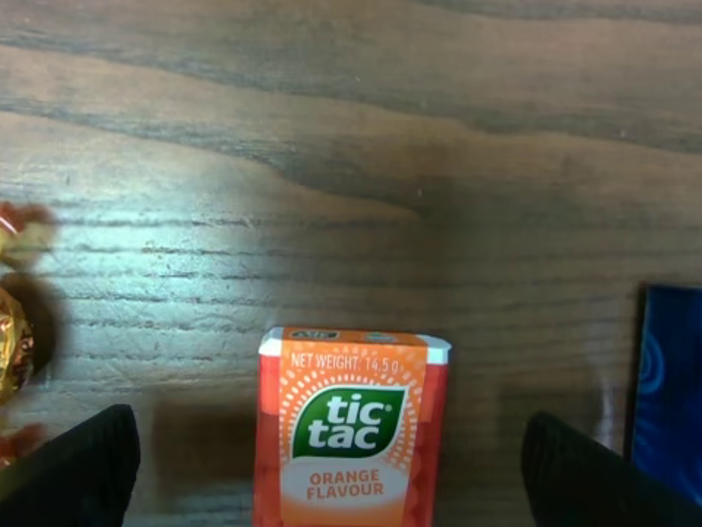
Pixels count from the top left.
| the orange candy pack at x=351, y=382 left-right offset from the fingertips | right 0.2 in |
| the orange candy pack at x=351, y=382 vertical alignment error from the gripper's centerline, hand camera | up 0.7 in |
